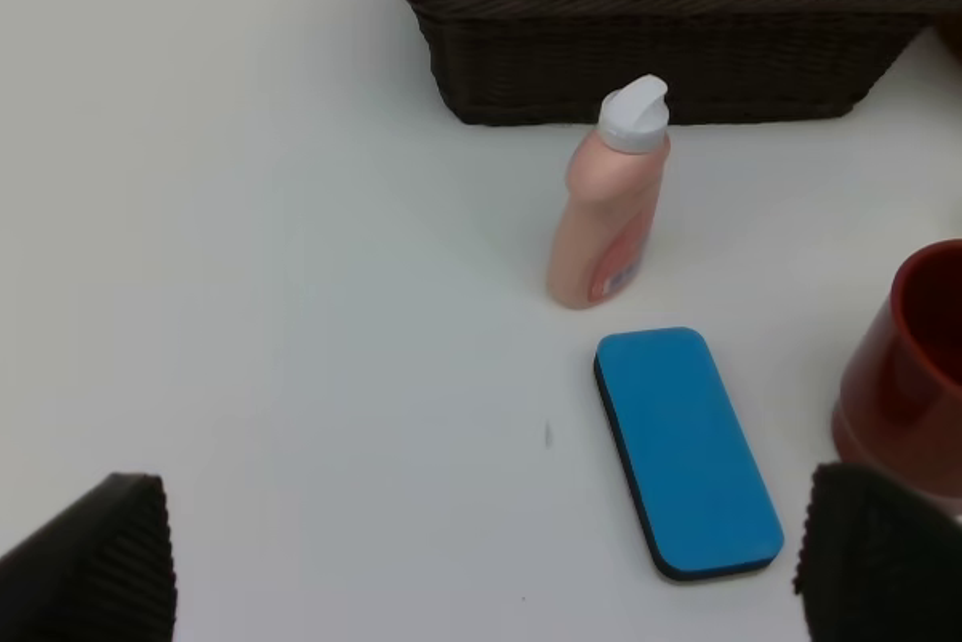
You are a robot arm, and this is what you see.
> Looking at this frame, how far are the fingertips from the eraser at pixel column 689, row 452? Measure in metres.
0.311m
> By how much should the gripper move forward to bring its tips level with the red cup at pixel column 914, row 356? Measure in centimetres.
21.7cm
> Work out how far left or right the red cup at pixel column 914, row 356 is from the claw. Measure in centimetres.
right by 16.6cm
